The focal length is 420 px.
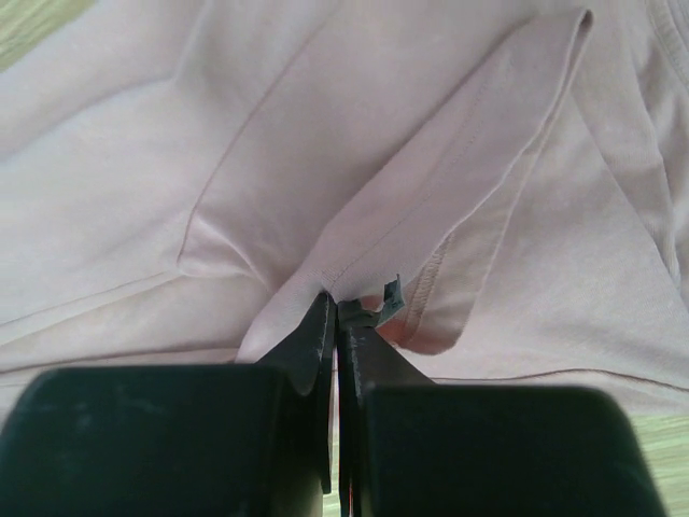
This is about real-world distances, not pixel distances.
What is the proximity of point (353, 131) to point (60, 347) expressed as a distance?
0.22 metres

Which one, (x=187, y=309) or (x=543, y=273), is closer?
(x=543, y=273)

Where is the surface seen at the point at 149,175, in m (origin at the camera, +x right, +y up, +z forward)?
(-0.098, 0.041, 0.208)

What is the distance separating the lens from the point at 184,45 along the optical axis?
0.18 meters

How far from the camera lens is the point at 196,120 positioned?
19.4 centimetres

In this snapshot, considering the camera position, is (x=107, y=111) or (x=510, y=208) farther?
(x=107, y=111)

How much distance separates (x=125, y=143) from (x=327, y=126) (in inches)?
4.04

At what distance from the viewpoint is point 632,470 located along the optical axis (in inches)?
1.19

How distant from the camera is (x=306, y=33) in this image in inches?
6.78

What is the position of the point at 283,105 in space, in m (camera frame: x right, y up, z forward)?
(-0.027, 0.067, 0.184)

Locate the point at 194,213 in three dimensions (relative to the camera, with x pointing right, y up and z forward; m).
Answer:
(-0.074, 0.022, 0.206)

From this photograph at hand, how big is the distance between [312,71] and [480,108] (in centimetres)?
7.1

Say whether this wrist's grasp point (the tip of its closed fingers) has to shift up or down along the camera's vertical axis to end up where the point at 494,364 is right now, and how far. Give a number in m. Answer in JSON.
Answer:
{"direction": "down", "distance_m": 0.031}

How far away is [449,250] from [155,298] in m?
0.16

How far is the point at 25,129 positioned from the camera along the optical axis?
0.21 metres

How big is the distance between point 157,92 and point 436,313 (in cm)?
16.1

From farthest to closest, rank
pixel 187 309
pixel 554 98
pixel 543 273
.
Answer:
pixel 187 309
pixel 543 273
pixel 554 98

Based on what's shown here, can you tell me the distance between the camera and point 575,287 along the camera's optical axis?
164 mm

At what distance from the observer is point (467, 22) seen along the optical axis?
15.9 centimetres

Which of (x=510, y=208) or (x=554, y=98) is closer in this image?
(x=554, y=98)

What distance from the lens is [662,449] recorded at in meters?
0.03

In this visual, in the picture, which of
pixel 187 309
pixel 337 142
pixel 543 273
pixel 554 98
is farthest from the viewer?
pixel 187 309

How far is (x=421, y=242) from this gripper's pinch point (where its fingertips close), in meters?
0.04

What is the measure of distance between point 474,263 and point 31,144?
0.23 m

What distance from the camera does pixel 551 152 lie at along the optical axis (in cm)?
16.3

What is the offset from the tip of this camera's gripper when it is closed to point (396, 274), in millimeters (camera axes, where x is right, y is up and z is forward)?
(22, 12, 8)

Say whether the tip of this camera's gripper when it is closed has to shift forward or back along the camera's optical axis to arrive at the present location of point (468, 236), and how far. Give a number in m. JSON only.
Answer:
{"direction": "forward", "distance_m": 0.020}
